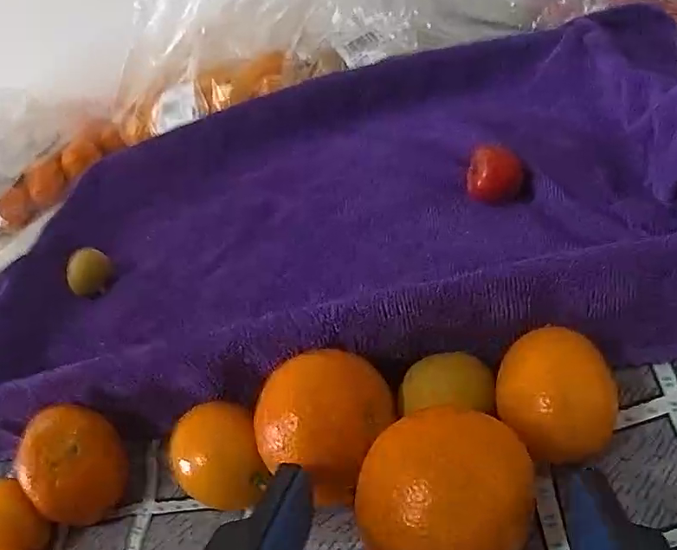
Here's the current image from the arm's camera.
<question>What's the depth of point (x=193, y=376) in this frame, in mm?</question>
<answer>Roughly 157 mm.</answer>
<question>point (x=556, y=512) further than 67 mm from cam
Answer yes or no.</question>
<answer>yes</answer>
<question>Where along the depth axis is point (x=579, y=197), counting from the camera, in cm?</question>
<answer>Approximately 18.7 cm.</answer>
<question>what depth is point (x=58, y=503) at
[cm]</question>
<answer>Close to 14.8 cm.</answer>
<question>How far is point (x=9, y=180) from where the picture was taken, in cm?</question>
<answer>It's 39.8 cm away.</answer>
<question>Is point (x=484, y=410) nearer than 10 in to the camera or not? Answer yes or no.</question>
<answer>yes</answer>
